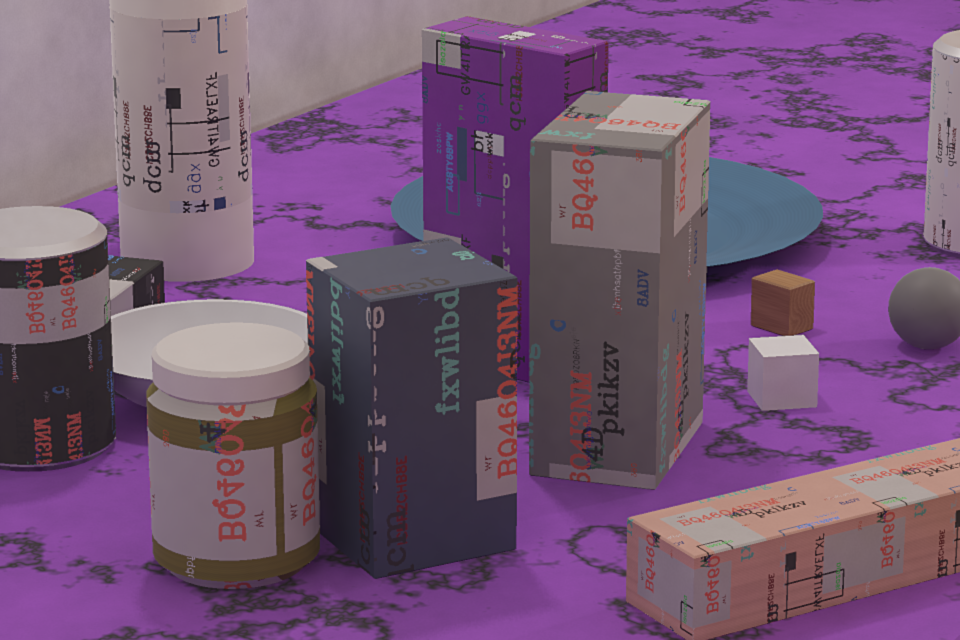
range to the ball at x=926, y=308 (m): 1.5
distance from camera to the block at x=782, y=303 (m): 1.6
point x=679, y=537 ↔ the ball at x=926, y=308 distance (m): 0.4
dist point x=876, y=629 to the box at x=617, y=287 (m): 0.2
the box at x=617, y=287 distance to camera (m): 1.3
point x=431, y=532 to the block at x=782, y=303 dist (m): 0.4
